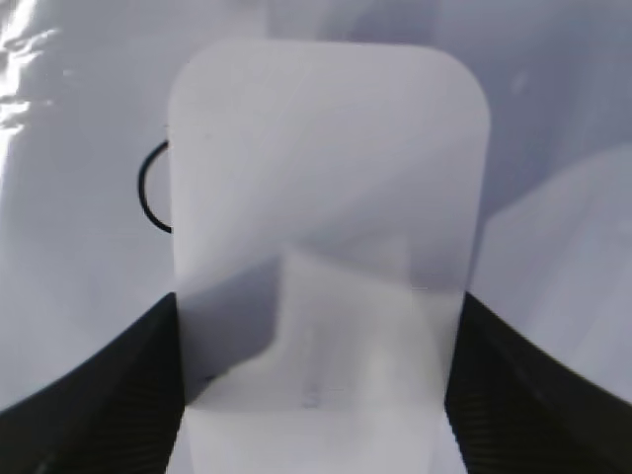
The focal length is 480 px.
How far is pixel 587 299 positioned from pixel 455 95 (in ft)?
0.36

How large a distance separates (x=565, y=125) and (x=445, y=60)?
7.5cm

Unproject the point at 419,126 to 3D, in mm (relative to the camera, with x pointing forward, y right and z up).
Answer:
(93, 19, 18)

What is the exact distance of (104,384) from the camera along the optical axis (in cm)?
7.8

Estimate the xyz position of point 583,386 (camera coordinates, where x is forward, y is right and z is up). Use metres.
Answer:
(0.078, 0.042, -0.027)

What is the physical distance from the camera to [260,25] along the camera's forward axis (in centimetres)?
14.2

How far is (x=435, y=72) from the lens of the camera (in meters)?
0.09

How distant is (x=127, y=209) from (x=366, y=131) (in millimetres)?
102

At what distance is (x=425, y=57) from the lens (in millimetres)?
91

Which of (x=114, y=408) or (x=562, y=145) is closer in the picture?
(x=114, y=408)

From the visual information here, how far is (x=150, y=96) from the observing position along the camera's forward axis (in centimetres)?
15.0

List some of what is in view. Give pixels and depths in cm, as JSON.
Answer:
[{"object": "eraser", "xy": [321, 247], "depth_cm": 10.0}]

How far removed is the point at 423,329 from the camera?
10.6 cm

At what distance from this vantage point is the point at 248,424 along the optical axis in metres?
0.11

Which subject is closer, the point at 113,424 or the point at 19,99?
the point at 113,424

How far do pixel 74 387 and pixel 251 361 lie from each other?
4.0cm

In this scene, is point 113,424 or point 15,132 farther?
point 15,132

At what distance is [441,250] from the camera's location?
0.10 metres
